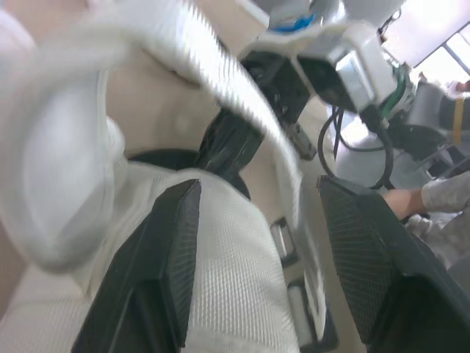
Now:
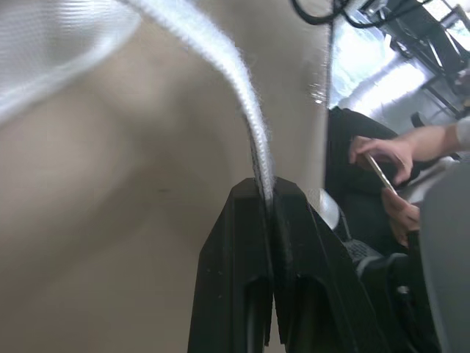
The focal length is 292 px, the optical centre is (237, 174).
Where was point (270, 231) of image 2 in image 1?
on the gripper
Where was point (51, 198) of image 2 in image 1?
out of view
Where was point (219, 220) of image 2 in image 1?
on the gripper
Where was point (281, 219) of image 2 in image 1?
on the gripper
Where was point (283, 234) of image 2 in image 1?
on the gripper
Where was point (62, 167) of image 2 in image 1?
out of view
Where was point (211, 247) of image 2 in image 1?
on the gripper
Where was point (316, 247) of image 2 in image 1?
on the gripper
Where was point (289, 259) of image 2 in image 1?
on the gripper
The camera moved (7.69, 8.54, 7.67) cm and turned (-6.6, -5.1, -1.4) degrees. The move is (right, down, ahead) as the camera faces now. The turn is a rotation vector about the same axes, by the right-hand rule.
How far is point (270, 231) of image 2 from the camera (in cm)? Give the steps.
In image 1: it moves with the camera, so can't triangulate
Depth by eye ~ 7.2 cm
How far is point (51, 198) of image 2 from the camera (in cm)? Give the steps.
In image 1: out of view, so can't triangulate
Depth by eye ~ 9.1 cm
